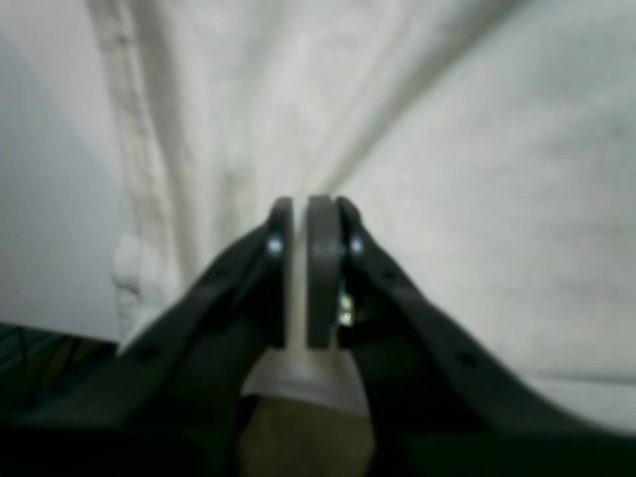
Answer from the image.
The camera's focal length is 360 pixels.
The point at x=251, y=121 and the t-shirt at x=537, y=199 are 0.11m apart.
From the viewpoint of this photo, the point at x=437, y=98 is 0.13m away.
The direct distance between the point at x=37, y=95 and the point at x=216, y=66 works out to 0.09m.
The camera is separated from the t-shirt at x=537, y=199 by 0.13m.
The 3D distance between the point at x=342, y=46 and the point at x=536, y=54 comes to 0.06m.
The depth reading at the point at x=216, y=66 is 0.14m.
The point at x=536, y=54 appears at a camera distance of 0.12m.
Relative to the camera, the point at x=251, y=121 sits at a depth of 0.14m.
